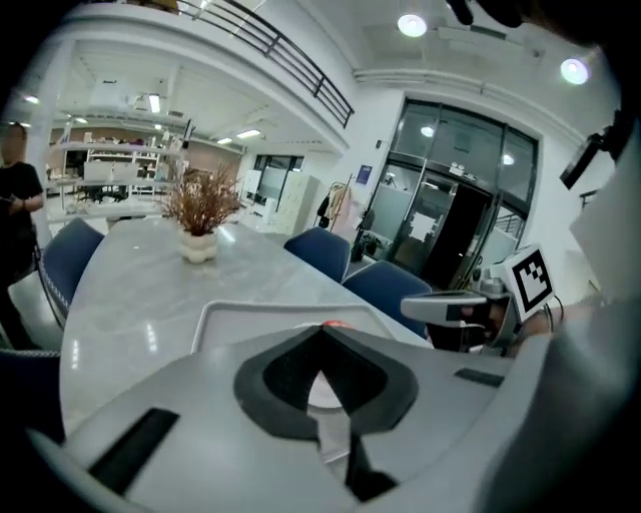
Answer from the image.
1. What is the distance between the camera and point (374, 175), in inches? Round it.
120in
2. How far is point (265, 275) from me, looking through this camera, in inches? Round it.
17in
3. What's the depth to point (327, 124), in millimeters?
2576mm
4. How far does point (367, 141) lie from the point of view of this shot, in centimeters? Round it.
301cm
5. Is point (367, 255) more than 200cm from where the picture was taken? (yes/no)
yes
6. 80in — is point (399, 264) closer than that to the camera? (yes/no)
no
